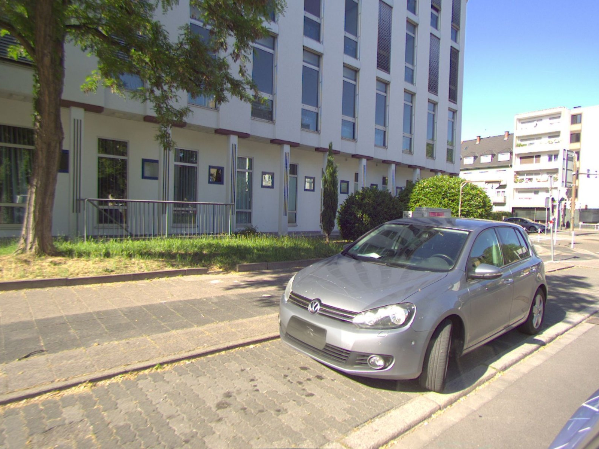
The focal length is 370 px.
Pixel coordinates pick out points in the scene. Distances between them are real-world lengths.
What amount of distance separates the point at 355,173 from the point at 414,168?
3.99m

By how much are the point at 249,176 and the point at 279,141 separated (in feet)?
6.18

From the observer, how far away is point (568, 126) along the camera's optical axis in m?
56.9

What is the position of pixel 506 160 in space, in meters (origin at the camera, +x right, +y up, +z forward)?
(35.67, 10.65, 64.25)

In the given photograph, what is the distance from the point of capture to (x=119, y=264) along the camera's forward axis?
6.89 m

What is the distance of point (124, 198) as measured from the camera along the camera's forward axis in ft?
31.3

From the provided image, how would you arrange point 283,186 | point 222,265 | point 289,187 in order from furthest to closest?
point 289,187 → point 283,186 → point 222,265

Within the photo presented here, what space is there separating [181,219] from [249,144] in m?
3.96

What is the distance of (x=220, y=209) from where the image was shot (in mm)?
14023

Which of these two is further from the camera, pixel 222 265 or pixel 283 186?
pixel 283 186

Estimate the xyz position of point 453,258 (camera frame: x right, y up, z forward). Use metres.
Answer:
(1.55, -0.33, 3.76)

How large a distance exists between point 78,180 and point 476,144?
76627mm

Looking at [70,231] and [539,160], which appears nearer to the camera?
[70,231]

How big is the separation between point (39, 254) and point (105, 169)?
20.1 ft

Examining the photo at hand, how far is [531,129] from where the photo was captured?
60.6m

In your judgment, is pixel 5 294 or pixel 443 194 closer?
pixel 5 294

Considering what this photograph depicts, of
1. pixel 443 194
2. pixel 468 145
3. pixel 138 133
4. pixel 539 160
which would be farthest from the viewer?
pixel 468 145

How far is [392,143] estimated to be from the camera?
62.0 feet

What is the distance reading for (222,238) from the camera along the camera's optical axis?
34.1 feet

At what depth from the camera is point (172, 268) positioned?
23.3 ft

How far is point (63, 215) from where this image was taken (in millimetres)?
10693

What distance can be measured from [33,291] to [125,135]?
7.41m

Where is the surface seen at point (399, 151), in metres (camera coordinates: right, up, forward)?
(5.19, 3.66, 19.30)
